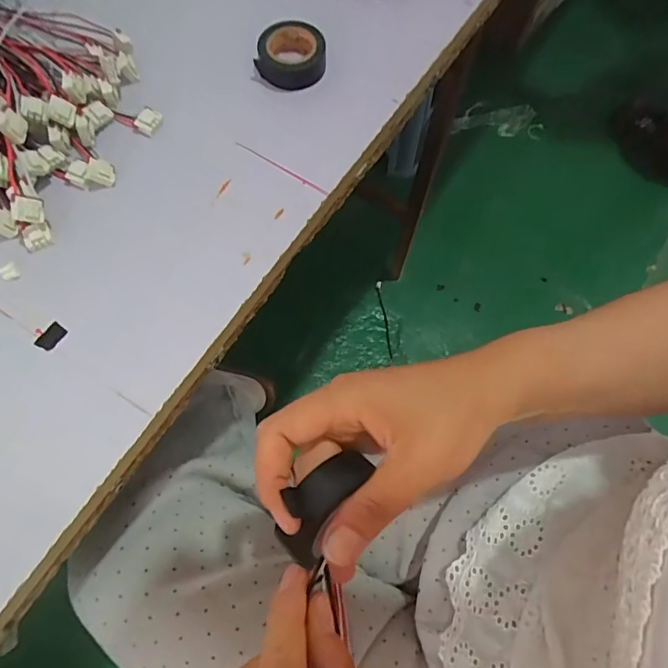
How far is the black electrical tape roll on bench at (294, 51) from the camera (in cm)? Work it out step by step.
Edges: (253, 60), (325, 60)
Physical size ≈ 5.5 cm
Apparent size = 325 - 253 = 72 px
Focal length ≈ 500 px
Distance = focal length × physical size / apparent size = 500 × 5.5 / 72 = 38.2 cm
